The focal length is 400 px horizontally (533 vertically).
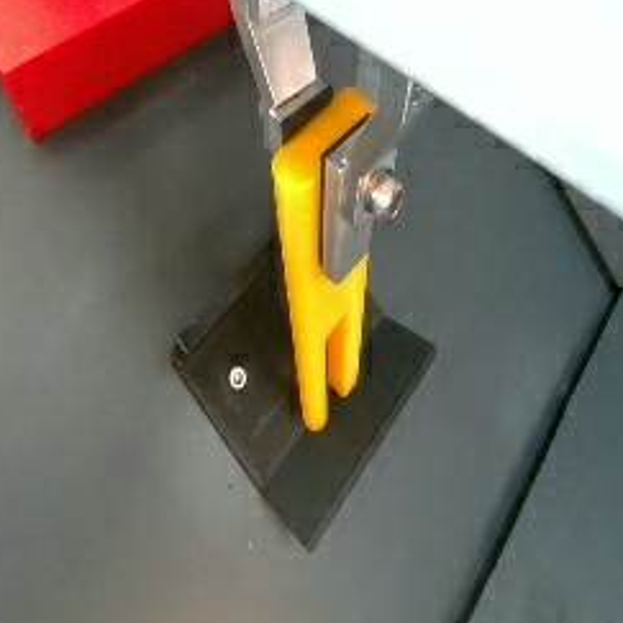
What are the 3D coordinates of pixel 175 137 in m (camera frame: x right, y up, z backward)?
(-0.084, 0.081, -0.244)

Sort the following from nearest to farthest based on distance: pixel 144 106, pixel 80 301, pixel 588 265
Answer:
pixel 80 301
pixel 144 106
pixel 588 265

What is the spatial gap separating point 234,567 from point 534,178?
0.337 metres

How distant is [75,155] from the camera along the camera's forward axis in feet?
0.726

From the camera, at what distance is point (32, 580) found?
188mm

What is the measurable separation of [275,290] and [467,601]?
205mm

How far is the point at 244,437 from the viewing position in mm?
227

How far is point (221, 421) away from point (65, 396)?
8.1 cm

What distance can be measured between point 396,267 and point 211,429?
152mm

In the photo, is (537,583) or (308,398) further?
(537,583)

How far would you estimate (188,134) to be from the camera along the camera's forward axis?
0.810 ft

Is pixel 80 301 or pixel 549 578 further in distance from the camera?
pixel 549 578

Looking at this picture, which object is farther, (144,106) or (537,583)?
(537,583)

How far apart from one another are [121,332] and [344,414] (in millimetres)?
133

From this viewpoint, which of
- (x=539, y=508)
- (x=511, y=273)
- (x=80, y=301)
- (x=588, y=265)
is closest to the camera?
(x=80, y=301)

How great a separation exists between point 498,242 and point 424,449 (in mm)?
146

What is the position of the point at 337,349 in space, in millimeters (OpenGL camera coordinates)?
(14, -15, -215)

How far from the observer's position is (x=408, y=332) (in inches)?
10.42

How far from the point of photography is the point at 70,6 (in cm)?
18.3

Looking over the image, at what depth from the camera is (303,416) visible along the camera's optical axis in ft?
0.771

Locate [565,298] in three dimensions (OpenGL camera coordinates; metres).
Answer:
(0.219, 0.008, -0.347)

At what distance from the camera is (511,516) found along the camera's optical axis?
0.970 feet

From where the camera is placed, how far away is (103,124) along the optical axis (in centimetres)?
22.9
